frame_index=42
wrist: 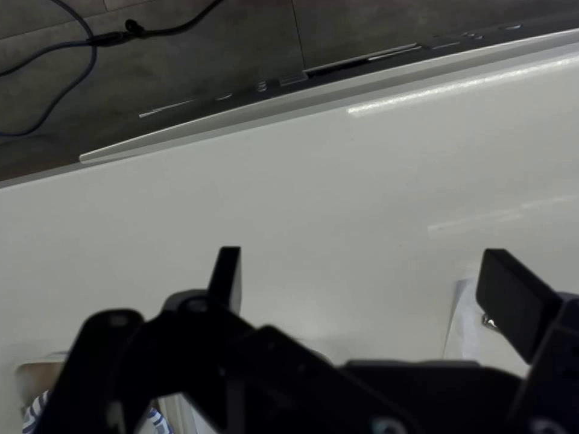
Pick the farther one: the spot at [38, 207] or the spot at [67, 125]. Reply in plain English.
It's the spot at [67, 125].

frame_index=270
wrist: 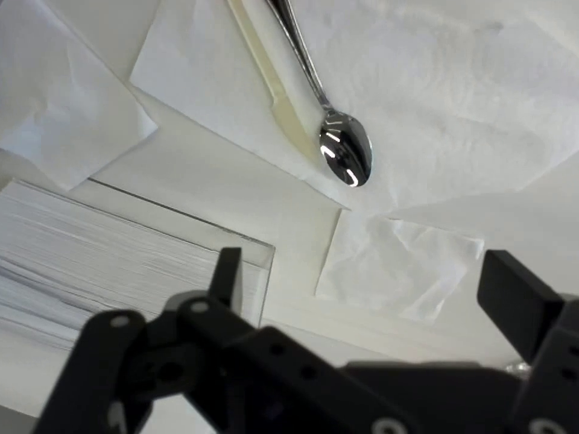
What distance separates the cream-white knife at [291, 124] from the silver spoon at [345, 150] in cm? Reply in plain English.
Estimated: 4.3 centimetres.

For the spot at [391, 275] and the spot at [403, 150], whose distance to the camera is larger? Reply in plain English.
I'd go with the spot at [391, 275].

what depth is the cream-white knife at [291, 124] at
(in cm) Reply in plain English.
It's about 32.0 centimetres away.

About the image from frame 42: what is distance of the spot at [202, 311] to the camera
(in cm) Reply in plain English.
It's roughly 11.2 centimetres from the lens.

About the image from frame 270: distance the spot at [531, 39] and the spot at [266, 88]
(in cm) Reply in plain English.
About 16.3 centimetres, straight-line.

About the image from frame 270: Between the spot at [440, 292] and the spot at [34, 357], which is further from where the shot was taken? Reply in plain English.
My answer is the spot at [440, 292].

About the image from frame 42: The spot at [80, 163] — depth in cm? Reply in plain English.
About 37.8 centimetres.

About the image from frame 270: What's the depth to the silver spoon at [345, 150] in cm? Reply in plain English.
About 31.7 centimetres from the camera.

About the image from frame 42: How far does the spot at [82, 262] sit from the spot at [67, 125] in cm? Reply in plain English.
Looks like 90.1 centimetres.

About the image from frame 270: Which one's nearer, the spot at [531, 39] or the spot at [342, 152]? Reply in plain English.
It's the spot at [531, 39].

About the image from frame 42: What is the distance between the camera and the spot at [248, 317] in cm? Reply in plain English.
Somewhere near 43.6 centimetres.

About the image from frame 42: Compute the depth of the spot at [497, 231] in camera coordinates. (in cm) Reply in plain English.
Maybe 41.8 centimetres.

